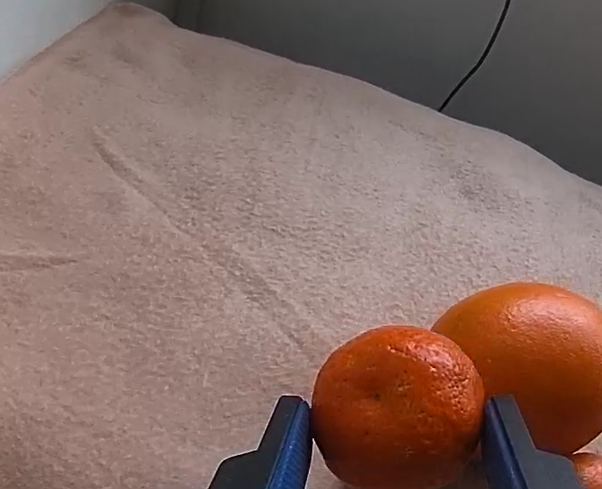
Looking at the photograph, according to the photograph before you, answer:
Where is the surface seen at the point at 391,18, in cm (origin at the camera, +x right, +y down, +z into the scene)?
(7.2, -19.4, 43.0)

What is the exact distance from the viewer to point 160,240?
20.4cm

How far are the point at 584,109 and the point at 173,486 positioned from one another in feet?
1.53

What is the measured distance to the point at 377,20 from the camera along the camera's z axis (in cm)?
43.4

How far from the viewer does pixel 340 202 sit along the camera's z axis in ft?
0.81

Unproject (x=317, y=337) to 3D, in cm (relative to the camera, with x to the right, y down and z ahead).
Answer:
(0.5, 3.3, 19.1)

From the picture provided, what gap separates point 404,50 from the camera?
44.5 cm

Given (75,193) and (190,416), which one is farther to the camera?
(75,193)

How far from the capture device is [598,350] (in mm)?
148

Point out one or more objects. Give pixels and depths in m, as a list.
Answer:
- mandarin (397, 410): 0.106 m
- big orange (548, 356): 0.144 m

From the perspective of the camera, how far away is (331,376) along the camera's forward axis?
0.12m

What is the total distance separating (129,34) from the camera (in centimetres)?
29.9

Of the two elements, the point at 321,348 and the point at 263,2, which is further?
the point at 263,2

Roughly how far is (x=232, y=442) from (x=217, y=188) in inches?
4.49

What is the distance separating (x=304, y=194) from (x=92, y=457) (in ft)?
0.49

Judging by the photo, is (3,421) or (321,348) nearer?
(3,421)

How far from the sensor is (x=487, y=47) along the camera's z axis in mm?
423

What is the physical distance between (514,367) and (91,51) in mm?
268
